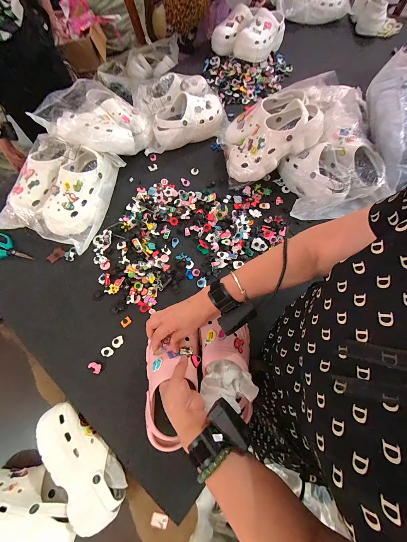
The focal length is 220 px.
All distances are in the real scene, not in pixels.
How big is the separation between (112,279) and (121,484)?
0.444 m

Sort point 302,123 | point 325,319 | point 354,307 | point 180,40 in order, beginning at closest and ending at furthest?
point 354,307 < point 325,319 < point 302,123 < point 180,40

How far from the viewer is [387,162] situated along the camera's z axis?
572mm

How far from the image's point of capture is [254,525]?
0.260 metres

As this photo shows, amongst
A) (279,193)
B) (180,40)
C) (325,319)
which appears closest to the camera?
(325,319)

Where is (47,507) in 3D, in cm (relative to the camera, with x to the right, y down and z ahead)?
(-31.7, 48.1, 45.2)

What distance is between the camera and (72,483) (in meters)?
0.448

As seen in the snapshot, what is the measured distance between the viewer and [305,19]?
3.303 feet

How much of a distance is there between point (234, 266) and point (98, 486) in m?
0.560

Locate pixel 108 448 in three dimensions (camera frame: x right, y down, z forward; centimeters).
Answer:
(-20.6, 38.4, 48.2)

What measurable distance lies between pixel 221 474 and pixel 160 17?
1637 millimetres

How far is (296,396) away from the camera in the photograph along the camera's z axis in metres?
0.289

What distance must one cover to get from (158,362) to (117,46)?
8.351 ft

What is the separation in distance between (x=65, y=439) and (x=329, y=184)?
2.827ft

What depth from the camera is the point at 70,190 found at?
0.592 m

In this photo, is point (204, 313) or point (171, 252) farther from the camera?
point (171, 252)

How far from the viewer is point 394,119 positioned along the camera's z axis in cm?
52.3

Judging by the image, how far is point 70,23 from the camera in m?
1.571

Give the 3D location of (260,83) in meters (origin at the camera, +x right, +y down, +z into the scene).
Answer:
(0.216, -0.716, 0.849)

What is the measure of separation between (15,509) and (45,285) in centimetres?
46.3

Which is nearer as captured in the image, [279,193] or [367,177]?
[367,177]

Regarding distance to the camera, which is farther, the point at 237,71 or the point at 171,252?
the point at 237,71

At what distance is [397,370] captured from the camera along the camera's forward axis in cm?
18.4
